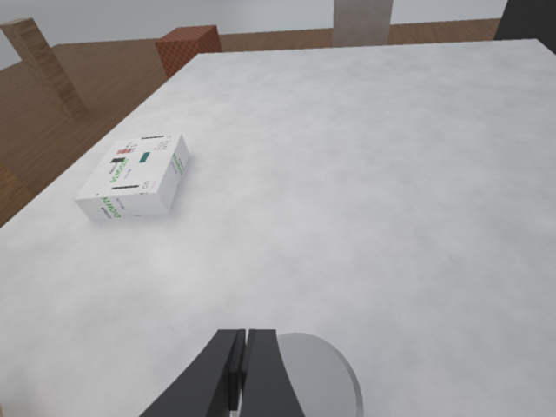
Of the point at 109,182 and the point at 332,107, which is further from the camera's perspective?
the point at 332,107

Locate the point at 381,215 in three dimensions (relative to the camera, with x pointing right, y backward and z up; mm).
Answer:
(139, -395, -10)

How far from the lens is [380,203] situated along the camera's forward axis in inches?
16.19

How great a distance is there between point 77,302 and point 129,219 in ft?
0.443

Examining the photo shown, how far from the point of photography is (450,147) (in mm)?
484

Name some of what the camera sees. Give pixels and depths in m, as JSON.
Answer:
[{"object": "can", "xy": [319, 377], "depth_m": 0.169}]

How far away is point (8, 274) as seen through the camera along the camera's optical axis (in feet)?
1.292

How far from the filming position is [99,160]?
0.574 meters

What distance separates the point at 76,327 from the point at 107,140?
1.416ft

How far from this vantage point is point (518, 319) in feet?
0.932

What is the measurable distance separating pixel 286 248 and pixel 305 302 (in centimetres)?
7.8

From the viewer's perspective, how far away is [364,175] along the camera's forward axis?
0.458m

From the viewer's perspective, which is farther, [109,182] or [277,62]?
[277,62]

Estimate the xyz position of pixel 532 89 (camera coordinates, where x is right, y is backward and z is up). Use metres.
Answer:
(0.509, -0.587, 0.238)

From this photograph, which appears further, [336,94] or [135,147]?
[336,94]

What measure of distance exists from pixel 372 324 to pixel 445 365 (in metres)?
0.068

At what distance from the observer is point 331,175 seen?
1.525ft

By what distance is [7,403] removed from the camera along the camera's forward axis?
0.280 metres
